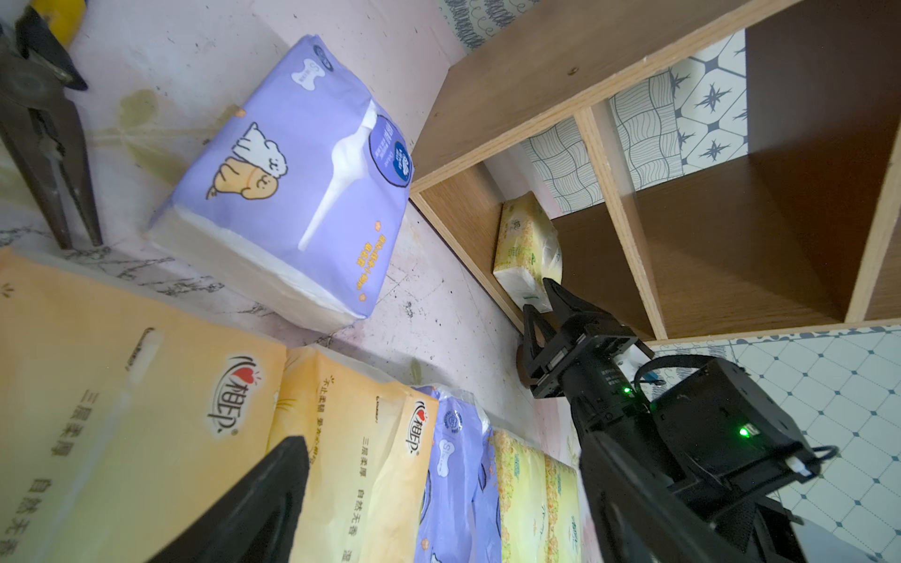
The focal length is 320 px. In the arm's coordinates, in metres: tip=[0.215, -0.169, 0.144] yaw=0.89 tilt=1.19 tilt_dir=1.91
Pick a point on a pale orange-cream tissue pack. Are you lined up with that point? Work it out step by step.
Pale orange-cream tissue pack: pixel (364, 421)
Spot straight below the gripper: (251, 444)
Offset right in the picture ≈ 0.031 m
Offset up in the picture ≈ 0.011 m
Picture right, in the arm's axes = (cos(yaw), sin(yaw)) = (cos(0.89), sin(0.89)) = (0.629, 0.777)
Picture up, in the arm's axes = (-sin(yaw), cos(yaw)) = (-0.777, 0.629)
Move = offset right × picture right + offset up × picture up = 0.031 × (0.629, 0.777) + 0.011 × (-0.777, 0.629) = (0.011, 0.031) m
Goal = tip + move = (0.215, -0.169) + (0.011, 0.031) = (0.226, -0.138) m
Distance to move = √(0.011² + 0.031²) = 0.033 m
Lined up (within 0.02 m)? 0.033 ≥ 0.02, so no
